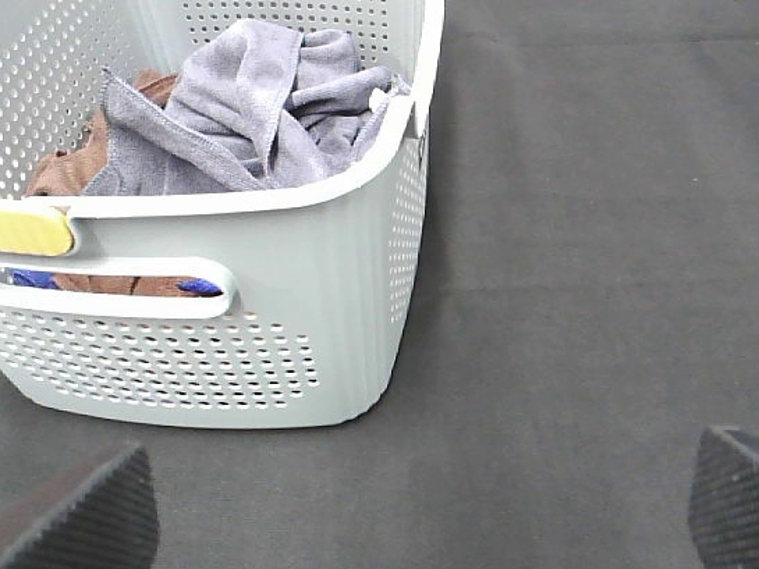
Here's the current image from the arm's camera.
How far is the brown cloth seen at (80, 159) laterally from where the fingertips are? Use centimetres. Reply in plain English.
Close to 22.3 centimeters left.
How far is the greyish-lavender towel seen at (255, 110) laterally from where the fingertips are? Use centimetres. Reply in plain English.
Close to 10.4 centimeters left.
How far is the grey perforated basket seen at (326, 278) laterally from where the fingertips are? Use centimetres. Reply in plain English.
Close to 3.7 centimeters left.
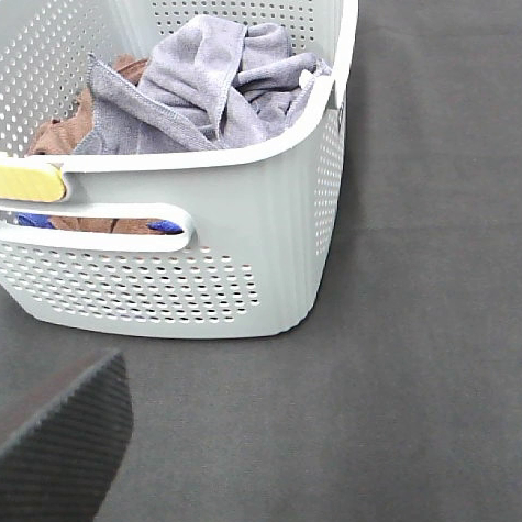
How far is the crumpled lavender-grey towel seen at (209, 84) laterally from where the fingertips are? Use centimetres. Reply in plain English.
Close to 10.4 centimeters left.
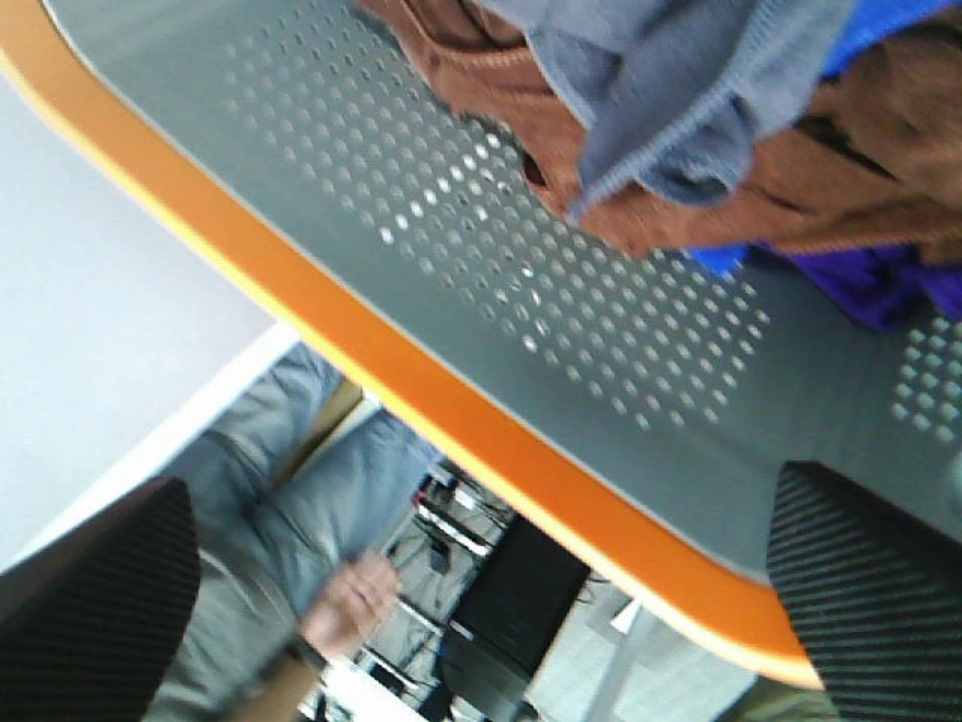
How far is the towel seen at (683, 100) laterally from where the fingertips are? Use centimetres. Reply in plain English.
Close to 6.2 centimeters right.
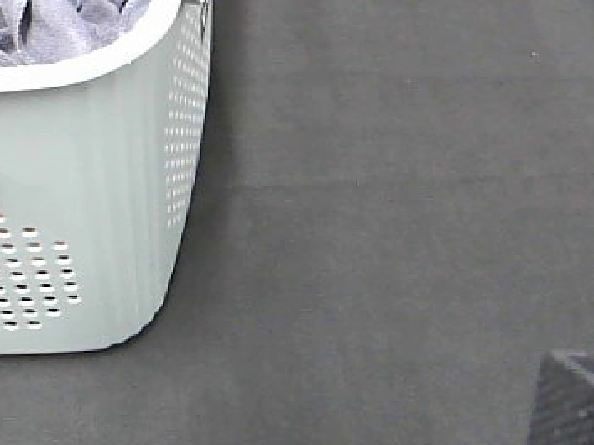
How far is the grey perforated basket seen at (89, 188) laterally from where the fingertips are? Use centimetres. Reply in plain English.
Close to 3.8 centimeters left.
